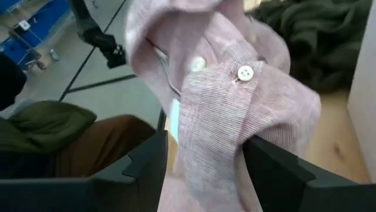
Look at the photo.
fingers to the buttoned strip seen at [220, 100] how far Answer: about 0.024 m
